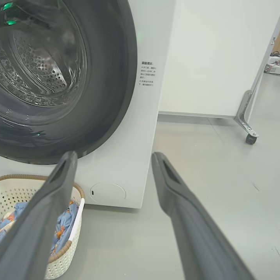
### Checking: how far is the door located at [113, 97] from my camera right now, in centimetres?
34.0

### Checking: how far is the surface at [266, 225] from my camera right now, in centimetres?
63.0

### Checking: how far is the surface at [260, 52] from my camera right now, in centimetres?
92.6

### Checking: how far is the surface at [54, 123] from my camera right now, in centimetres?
38.3

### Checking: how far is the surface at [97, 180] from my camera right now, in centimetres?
50.1

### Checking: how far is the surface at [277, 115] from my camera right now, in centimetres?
136.7

